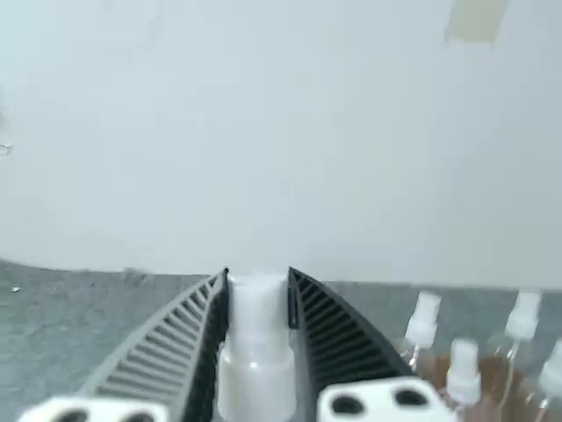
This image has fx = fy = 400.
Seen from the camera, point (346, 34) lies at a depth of 44.8 centimetres.
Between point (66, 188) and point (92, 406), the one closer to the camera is point (92, 406).
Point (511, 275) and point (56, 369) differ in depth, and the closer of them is point (56, 369).
